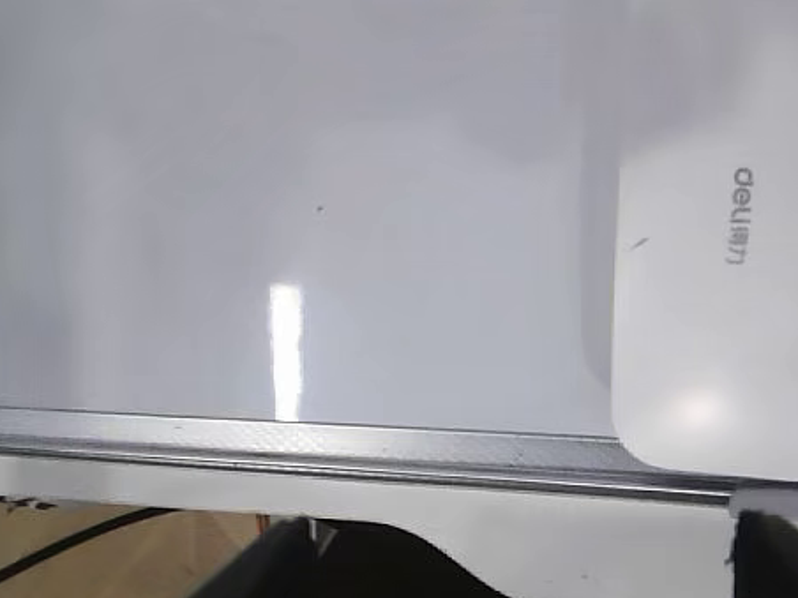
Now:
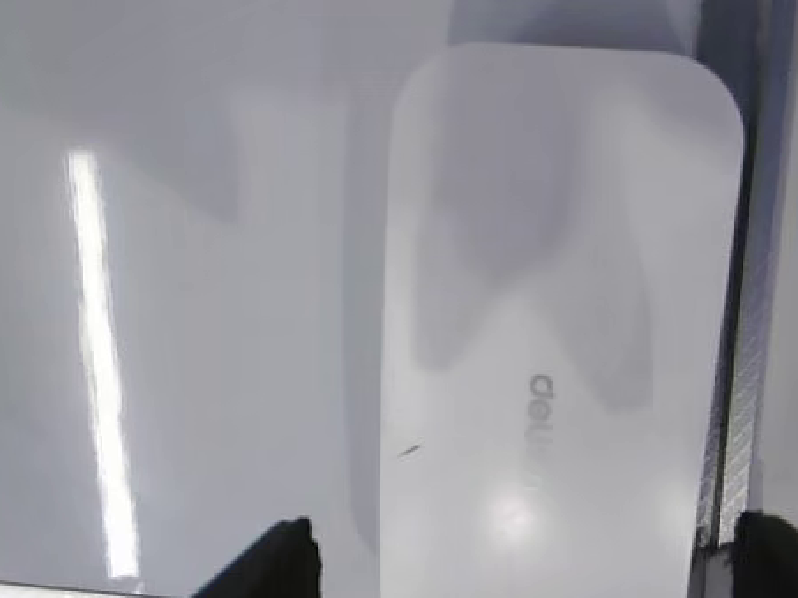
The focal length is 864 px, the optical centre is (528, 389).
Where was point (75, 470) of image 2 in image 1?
[369, 330]
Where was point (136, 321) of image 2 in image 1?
[423, 208]
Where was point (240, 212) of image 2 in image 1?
[504, 115]
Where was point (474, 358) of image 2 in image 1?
[690, 166]
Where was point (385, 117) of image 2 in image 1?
[615, 30]
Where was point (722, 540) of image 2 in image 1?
out of view
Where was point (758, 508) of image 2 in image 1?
out of view
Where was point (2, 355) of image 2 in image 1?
[324, 242]
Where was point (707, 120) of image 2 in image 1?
out of view
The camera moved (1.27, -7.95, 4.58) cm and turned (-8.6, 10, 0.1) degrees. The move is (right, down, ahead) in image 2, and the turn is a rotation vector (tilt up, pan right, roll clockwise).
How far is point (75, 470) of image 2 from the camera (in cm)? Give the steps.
In image 1: (369, 330)
Lens distortion: small
Without the rotation = (369, 330) rotated by (8.6, -10, -0.1) degrees = (200, 191)
Shift in y = 191 - 470 = -279 px
Pixels from centre = 191 - 389 = -198 px
Depth = (focal length * move down - pixels from centre * move ahead) / shift = (864 * (-7.95) - (-198) * 4.58) / (-279) = (-6868.8 - (-906.84)) / (-279) = -5961.96 / (-279) = 21.4 cm
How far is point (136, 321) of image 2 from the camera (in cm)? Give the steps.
In image 1: (423, 208)
Lens distortion: small
Without the rotation = (423, 208) rotated by (8.6, -10, -0.1) degrees = (256, 57)
Shift in y = 57 - 321 = -264 px
Pixels from centre = 57 - 389 = -332 px
Depth = (focal length * move down - pixels from centre * move ahead) / shift = (864 * (-7.95) - (-332) * 4.58) / (-264) = (-6868.8 - (-1520.56)) / (-264) = -5348.24 / (-264) = 20.3 cm
